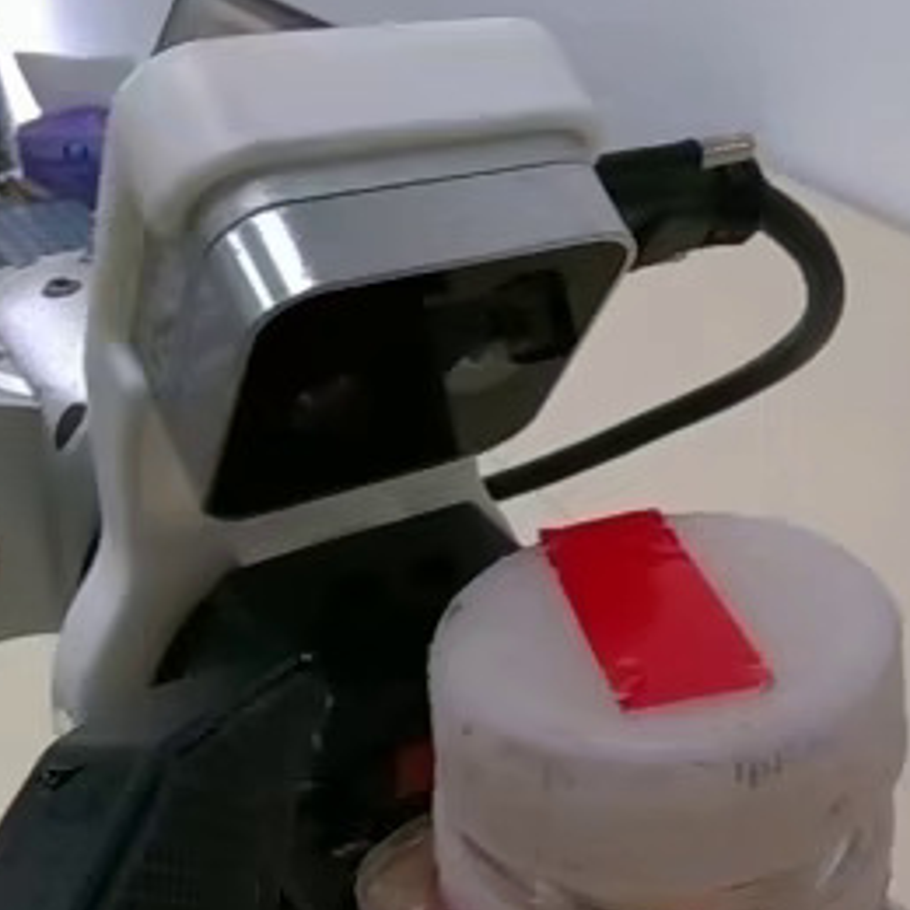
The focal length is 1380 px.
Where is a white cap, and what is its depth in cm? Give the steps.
Pixel: (666, 855)
Edges: (439, 761), (901, 761)
Apparent size = 901 - 439 = 462 px
Physical size ~ 3.6 cm
Depth = focal length * physical size / apparent size = 1380 * 3.6 / 462 = 10.8 cm
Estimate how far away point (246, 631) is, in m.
0.162
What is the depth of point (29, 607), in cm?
22.6
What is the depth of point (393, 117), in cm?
12.8
